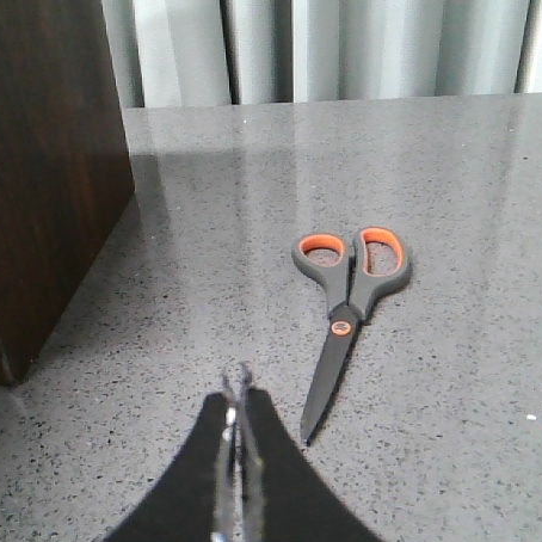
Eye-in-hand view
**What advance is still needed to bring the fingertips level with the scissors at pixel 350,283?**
247 millimetres

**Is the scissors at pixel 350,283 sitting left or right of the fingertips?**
right

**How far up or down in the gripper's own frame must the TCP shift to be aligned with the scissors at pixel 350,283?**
down: 66 millimetres

